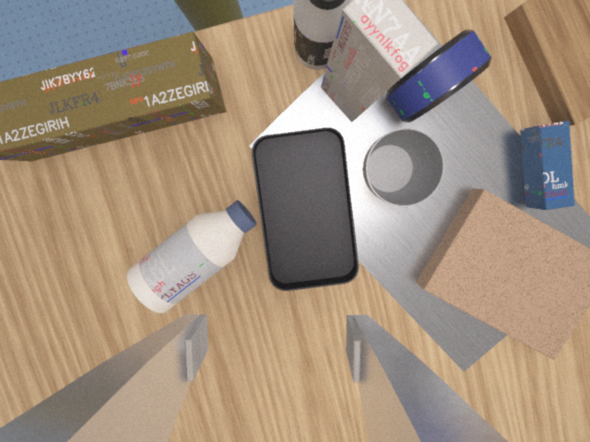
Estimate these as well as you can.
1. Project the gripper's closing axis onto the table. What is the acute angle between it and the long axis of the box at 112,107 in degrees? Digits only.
14
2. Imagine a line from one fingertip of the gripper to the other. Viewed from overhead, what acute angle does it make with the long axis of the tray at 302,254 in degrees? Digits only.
83
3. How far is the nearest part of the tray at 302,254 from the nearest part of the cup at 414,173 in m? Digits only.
0.013
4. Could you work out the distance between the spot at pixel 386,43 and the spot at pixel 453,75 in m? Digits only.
0.121
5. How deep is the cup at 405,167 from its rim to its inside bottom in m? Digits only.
0.055
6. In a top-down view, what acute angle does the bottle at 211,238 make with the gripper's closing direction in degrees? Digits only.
38
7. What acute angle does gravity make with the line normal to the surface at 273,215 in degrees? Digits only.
0
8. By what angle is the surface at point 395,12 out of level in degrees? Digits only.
0
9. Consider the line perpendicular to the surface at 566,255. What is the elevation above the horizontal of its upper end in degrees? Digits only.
90
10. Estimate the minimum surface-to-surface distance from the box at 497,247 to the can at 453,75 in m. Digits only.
0.094
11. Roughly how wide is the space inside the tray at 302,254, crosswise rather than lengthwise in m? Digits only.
0.085
